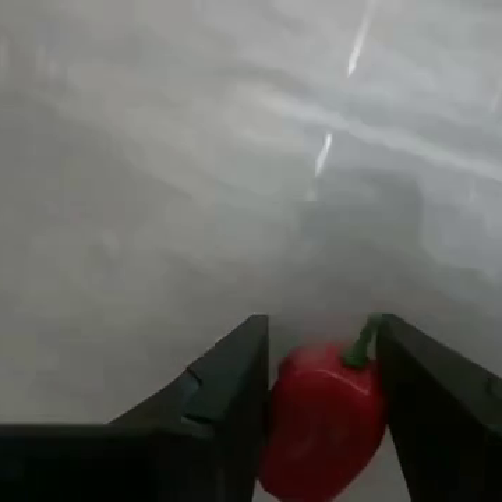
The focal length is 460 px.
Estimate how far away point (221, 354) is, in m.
0.081
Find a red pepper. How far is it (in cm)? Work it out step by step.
Position in the image: (326, 402)
Endpoints: (271, 400), (383, 416)
Span in pixels = √((383 − 271)² + (416 − 400)²) = 113 px
Physical span ≈ 2.3 cm
Distance = focal length × physical span ÷ span in pixels = 460 × 2.3 ÷ 113 = 9.4 cm
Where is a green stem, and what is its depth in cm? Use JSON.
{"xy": [354, 357], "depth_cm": 9.6}
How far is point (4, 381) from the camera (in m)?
0.131
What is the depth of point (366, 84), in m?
0.110
